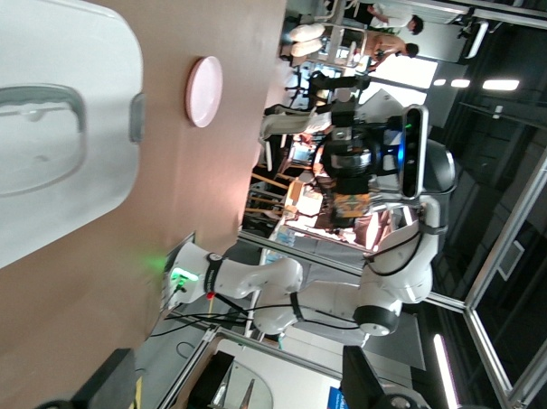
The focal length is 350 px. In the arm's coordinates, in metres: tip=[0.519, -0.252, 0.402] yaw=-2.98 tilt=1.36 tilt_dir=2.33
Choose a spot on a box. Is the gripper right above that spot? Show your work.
Box: at (52, 136)
Where the gripper would land: left of the picture
Error right in the picture ≈ 0.139 m
Error up in the picture ≈ -0.077 m
Picture right, in the arm's axes = (cos(yaw), sin(yaw)) = (cos(-2.98), sin(-2.98)) = (-0.987, -0.161)
Picture up, in the arm's axes = (-sin(yaw), cos(yaw)) = (0.161, -0.987)
Move = error right × picture right + error up × picture up = 0.139 × (-0.987, -0.161) + (-0.077) × (0.161, -0.987) = (-0.150, 0.054) m
New position = tip + move = (0.519, -0.252) + (-0.150, 0.054) = (0.369, -0.198) m
Length of the move = √((-0.150)² + 0.054²) = 0.159 m
Lined up (within 0.02 m)? 0.159 ≥ 0.02, so no
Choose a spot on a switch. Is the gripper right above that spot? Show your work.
Switch: at (352, 204)
Where the gripper would land: left of the picture
Error right in the picture ≈ 0.274 m
Error up in the picture ≈ -0.239 m
Picture right, in the arm's axes = (cos(yaw), sin(yaw)) = (cos(-2.98), sin(-2.98)) = (-0.987, -0.161)
Picture up, in the arm's axes = (-sin(yaw), cos(yaw)) = (0.161, -0.987)
Move = error right × picture right + error up × picture up = 0.274 × (-0.987, -0.161) + (-0.239) × (0.161, -0.987) = (-0.309, 0.192) m
New position = tip + move = (0.519, -0.252) + (-0.309, 0.192) = (0.210, -0.060) m
Length of the move = √((-0.309)² + 0.192²) = 0.364 m
Lined up (within 0.02 m)? 0.364 ≥ 0.02, so no
